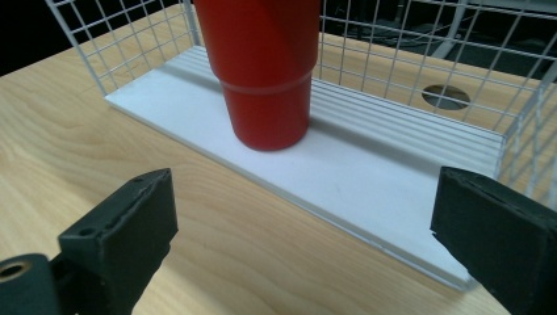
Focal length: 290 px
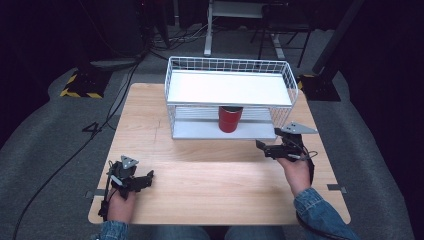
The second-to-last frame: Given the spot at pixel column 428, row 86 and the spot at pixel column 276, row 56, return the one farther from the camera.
spot at pixel column 428, row 86

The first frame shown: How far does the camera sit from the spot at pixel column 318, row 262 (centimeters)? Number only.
19.9

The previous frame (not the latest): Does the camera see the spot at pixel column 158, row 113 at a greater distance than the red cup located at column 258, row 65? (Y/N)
Y.

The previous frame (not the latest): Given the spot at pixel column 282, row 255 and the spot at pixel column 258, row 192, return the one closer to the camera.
spot at pixel column 282, row 255

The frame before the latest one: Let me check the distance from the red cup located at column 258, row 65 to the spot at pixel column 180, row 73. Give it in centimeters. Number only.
23.4

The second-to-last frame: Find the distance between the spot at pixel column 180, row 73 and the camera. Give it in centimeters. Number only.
39.6

